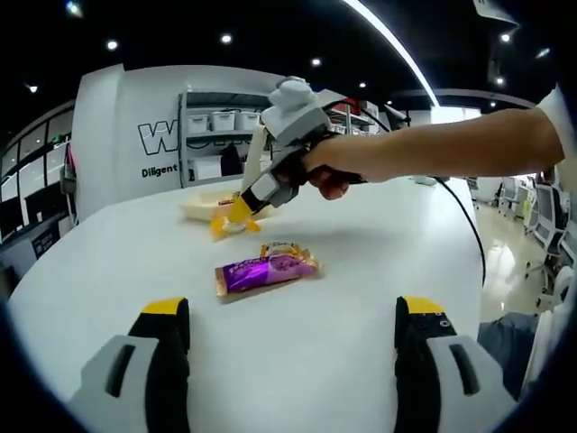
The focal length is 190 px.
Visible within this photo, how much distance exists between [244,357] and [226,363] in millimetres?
12

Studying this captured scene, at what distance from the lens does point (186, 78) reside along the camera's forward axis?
74.40 inches

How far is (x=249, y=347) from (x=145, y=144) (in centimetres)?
277.4

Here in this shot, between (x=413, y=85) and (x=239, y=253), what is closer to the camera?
(x=239, y=253)

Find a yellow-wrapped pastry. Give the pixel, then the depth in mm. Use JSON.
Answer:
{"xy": [231, 225], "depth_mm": 264}

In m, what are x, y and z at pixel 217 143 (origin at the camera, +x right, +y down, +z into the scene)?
(-1.093, -1.059, 2.498)

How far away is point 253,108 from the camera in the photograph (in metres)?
2.646

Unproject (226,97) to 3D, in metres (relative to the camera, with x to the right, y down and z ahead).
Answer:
(-0.867, -1.563, 2.057)

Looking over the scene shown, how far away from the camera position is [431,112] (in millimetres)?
3514

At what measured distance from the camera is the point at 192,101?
1868mm

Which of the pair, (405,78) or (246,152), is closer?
(246,152)

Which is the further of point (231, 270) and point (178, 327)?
point (231, 270)

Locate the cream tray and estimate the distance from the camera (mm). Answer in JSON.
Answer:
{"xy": [200, 207], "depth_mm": 306}

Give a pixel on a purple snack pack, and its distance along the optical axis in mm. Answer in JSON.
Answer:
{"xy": [268, 269], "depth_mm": 150}

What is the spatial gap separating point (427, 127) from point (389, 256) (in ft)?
0.501

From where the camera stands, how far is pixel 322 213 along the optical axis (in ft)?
1.140

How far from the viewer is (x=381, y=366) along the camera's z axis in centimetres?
7.0

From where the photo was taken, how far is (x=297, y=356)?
86 millimetres

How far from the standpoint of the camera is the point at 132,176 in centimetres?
179.1

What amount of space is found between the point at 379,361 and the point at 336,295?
2.61 inches
